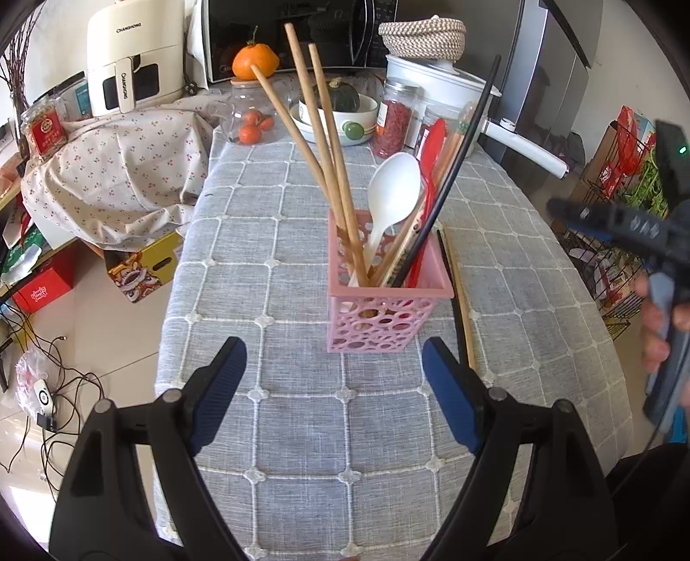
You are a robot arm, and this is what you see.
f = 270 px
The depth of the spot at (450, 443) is 17.3 centimetres.
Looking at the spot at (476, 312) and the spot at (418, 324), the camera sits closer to the spot at (418, 324).
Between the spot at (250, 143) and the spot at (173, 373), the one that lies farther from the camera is the spot at (250, 143).
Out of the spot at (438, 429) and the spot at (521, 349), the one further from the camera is the spot at (521, 349).
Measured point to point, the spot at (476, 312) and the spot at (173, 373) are 30.8 centimetres apart.
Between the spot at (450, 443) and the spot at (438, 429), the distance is 1.9 centimetres.
